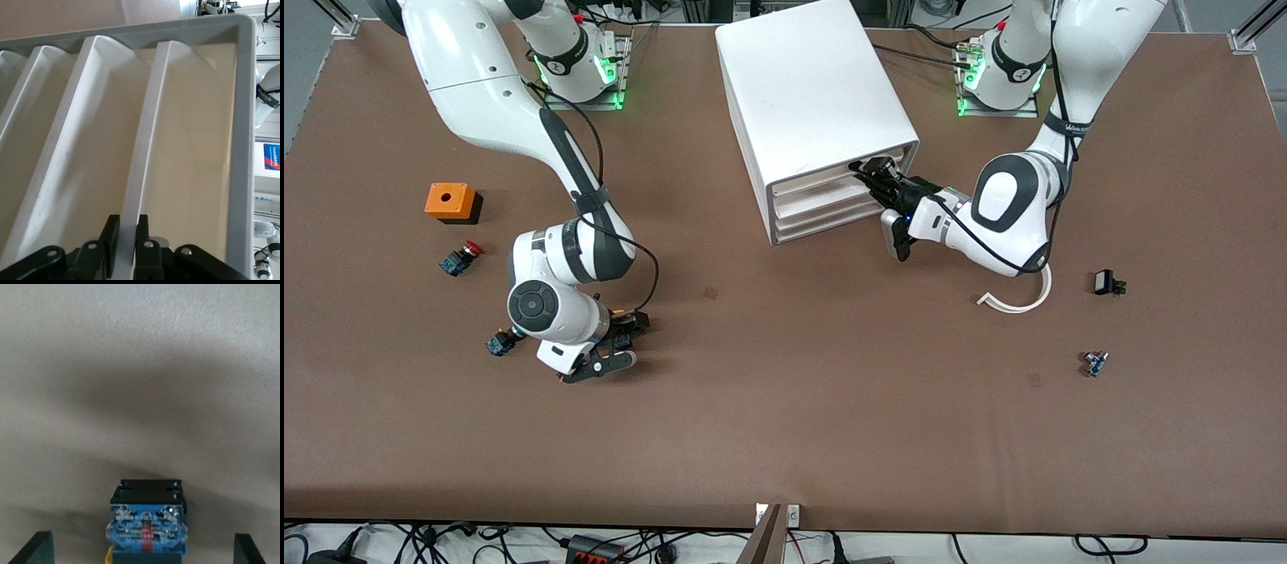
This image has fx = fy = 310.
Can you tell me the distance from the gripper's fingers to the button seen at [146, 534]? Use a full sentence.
Distance from the claw tips to the button seen at [146, 534] is estimated at 3 centimetres.
